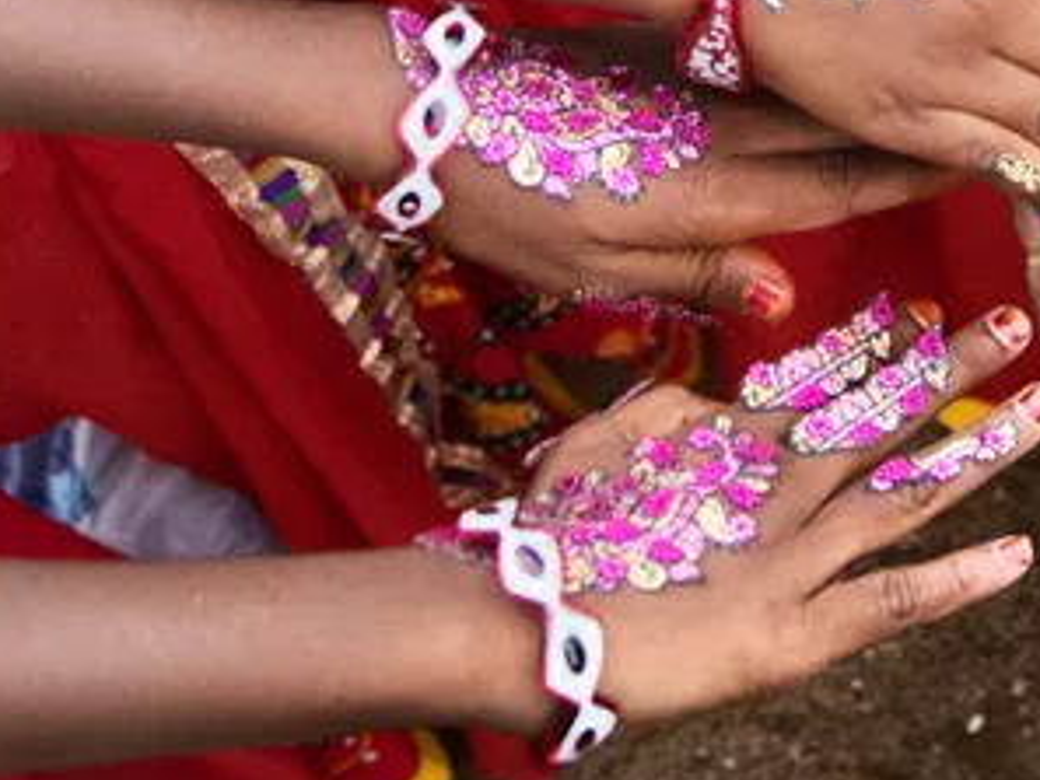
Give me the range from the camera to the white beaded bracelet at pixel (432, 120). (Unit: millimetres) Somewhere near 803 millimetres.
